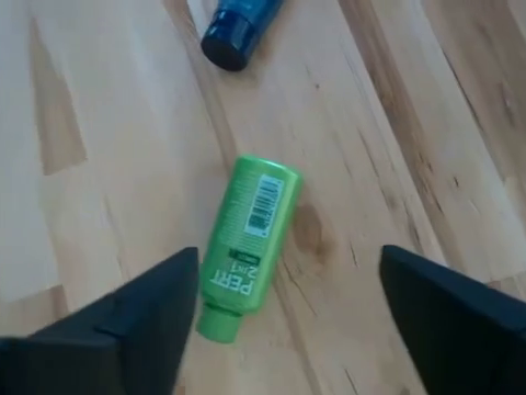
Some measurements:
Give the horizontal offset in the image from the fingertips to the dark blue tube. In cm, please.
2.2 left
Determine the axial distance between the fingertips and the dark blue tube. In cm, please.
12.2
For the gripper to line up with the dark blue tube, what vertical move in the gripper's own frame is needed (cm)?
7.9 up
